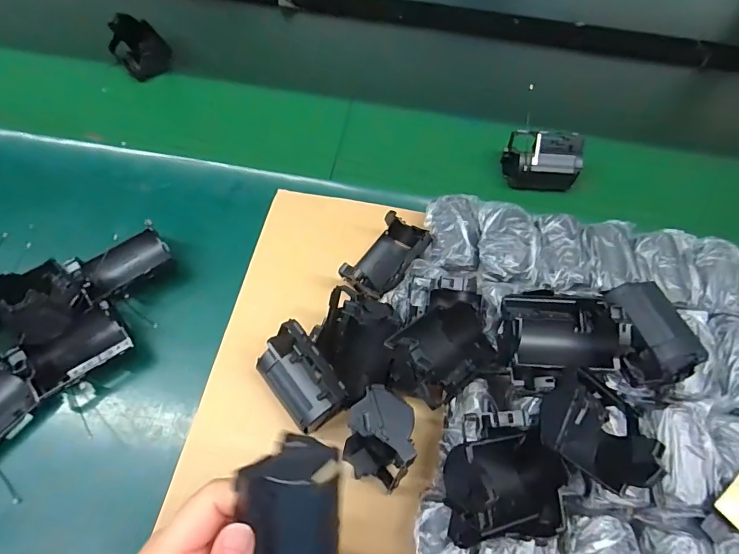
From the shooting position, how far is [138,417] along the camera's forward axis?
33.5cm

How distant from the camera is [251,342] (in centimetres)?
37.3

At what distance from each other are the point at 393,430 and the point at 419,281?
11.7cm

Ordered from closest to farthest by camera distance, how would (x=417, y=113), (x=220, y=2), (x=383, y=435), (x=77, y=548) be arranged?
1. (x=383, y=435)
2. (x=77, y=548)
3. (x=417, y=113)
4. (x=220, y=2)

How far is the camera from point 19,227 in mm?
408

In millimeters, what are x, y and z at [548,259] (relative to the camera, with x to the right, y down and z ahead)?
(144, -14, 355)

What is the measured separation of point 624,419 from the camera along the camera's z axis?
297mm

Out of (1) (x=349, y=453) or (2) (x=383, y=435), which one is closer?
(2) (x=383, y=435)

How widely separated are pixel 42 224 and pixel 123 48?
0.841ft

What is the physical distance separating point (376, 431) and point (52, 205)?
38.3cm

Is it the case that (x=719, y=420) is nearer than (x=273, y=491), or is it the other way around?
(x=273, y=491)

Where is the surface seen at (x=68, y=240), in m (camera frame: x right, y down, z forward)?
(-0.269, -0.033, 0.397)

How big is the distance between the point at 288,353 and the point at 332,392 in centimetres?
4.3

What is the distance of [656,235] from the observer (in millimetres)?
365

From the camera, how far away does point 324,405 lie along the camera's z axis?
0.302 metres

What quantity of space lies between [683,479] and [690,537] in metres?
0.033

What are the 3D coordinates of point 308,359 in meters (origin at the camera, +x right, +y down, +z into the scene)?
(-0.043, 0.058, 0.311)

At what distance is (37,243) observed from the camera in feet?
1.283

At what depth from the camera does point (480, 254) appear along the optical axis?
0.361 meters

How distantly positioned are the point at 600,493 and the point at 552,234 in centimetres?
19.0

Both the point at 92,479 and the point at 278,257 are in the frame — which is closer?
the point at 92,479

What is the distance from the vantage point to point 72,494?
31.4cm

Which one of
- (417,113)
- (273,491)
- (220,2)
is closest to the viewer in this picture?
(273,491)
